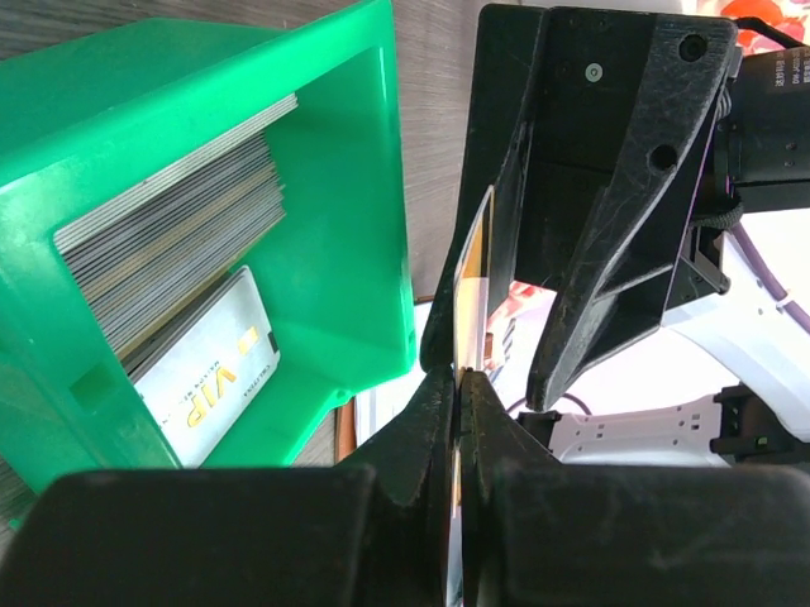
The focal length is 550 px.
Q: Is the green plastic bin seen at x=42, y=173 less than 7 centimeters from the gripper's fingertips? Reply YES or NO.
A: NO.
